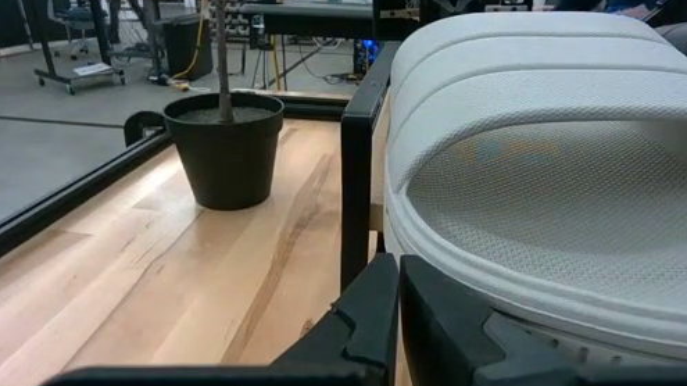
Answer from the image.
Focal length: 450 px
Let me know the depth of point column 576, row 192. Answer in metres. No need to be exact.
0.14 m.
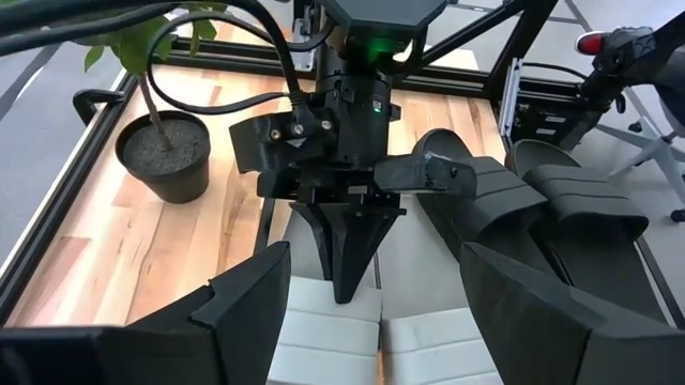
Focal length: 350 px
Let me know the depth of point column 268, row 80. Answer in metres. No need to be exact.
0.72 m.
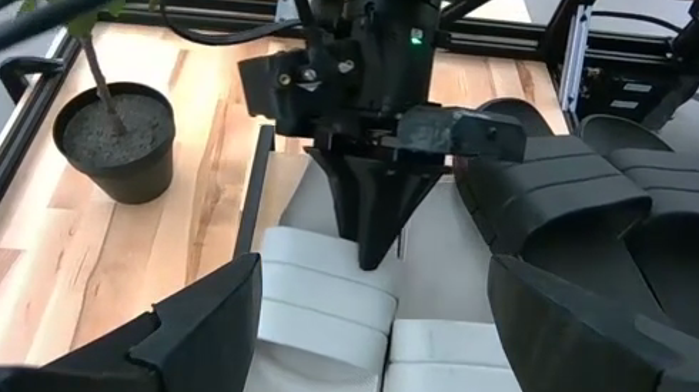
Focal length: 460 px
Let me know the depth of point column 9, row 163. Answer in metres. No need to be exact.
0.54 m.
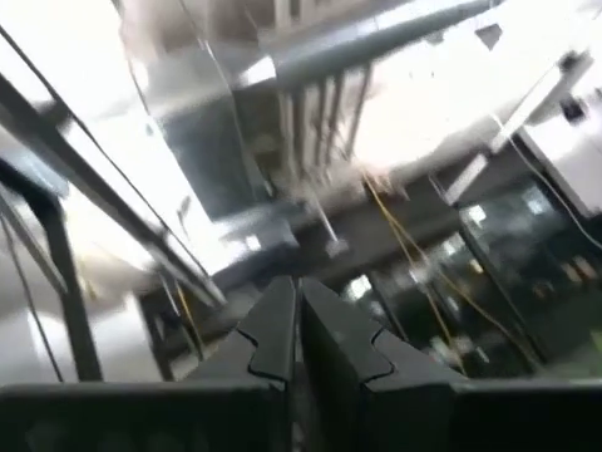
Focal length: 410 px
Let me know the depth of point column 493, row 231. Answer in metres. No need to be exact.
5.00 m.
